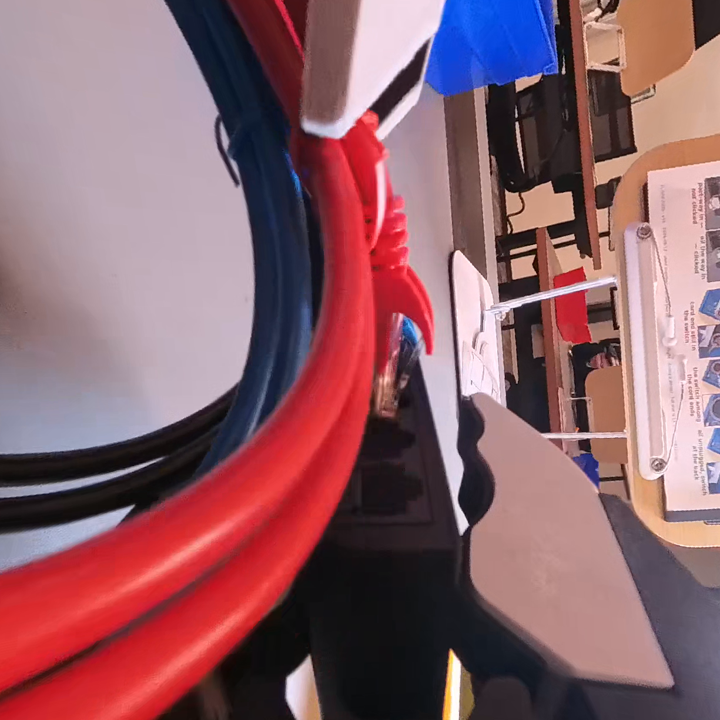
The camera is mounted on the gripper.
I'm trying to tell which is farther from the camera, the surface at (386,348) or the surface at (161,402).
1: the surface at (161,402)
2: the surface at (386,348)
=> 1
Now determine: the surface at (132,52) or the surface at (673,431), which is farther from the camera?
1: the surface at (673,431)
2: the surface at (132,52)
=> 1
What's the camera depth reading for the surface at (263,278)?
1: 0.081 meters
2: 0.155 meters
=> 1
what is distance of the surface at (374,491) to the camera
1: 0.152 meters
2: 0.317 meters
3: 0.073 meters
=> 3
Determine the distance from the surface at (161,402) to the surface at (673,431).
1: 1.795 meters
2: 0.849 meters
3: 0.190 meters
4: 0.401 meters
=> 4
Is the surface at (29,346) more than 0.073 meters from where the picture was taken?
1: No
2: Yes
=> 2
How far is the surface at (29,346) away from the surface at (132,52)?
1: 0.024 meters
2: 0.103 meters
3: 0.039 meters
4: 0.063 meters
=> 2
